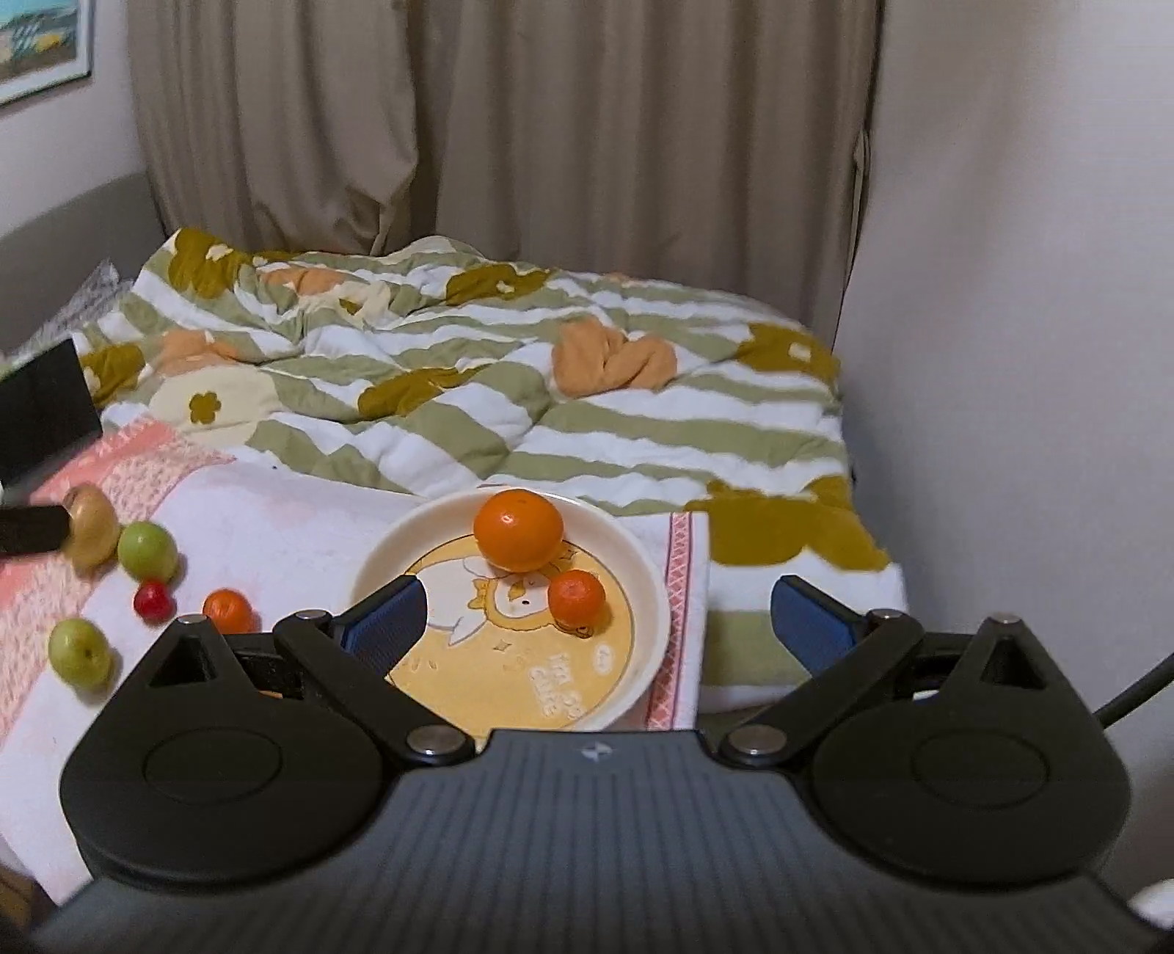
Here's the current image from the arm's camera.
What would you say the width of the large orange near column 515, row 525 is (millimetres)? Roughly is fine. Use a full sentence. For the large orange near column 515, row 525, the width is 57 mm.
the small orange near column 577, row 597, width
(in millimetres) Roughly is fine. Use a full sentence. Width-wise, the small orange near column 577, row 597 comes in at 36 mm.
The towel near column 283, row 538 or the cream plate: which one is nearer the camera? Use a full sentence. From the camera's viewpoint, the closer of the towel near column 283, row 538 and the cream plate is the cream plate.
